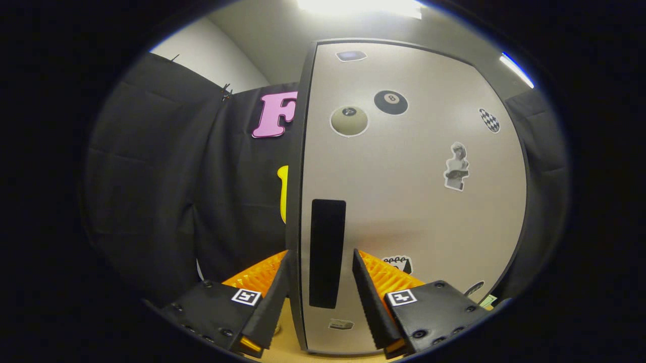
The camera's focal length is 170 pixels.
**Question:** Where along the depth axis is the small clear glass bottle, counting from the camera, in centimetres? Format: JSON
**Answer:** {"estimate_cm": null}

